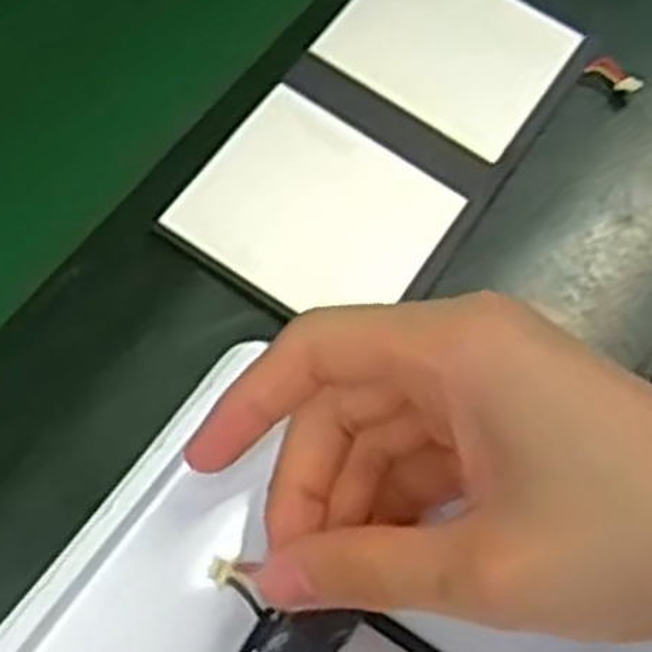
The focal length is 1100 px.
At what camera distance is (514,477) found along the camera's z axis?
10.21 inches

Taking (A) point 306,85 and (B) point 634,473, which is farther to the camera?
(A) point 306,85

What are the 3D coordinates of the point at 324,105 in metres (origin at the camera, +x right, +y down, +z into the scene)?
(-0.001, -0.081, 0.402)

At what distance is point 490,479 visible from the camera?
26.4cm

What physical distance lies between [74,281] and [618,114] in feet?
0.702

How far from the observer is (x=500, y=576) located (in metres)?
0.253

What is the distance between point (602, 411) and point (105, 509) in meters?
0.150

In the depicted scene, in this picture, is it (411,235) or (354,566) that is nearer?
(354,566)

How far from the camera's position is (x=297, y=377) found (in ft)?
0.962

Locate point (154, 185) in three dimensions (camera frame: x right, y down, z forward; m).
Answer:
(-0.060, -0.049, 0.379)

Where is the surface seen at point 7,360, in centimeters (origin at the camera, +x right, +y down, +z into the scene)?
(-10.4, 1.1, 35.5)

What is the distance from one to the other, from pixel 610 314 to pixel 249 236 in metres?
0.127

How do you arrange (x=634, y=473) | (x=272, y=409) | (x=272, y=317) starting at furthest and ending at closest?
(x=272, y=317) → (x=272, y=409) → (x=634, y=473)

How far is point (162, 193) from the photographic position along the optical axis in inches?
14.86

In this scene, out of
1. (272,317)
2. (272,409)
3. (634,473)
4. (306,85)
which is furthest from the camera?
(306,85)

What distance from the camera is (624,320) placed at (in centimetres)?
38.6

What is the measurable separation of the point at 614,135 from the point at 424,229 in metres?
0.088

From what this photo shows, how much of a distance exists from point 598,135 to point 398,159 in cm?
8.0

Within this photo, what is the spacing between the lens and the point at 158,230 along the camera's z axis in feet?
1.224

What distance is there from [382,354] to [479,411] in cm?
2.9

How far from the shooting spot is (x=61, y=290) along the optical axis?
0.365 meters

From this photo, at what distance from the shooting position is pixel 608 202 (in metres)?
0.406

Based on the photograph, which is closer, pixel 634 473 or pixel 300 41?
pixel 634 473
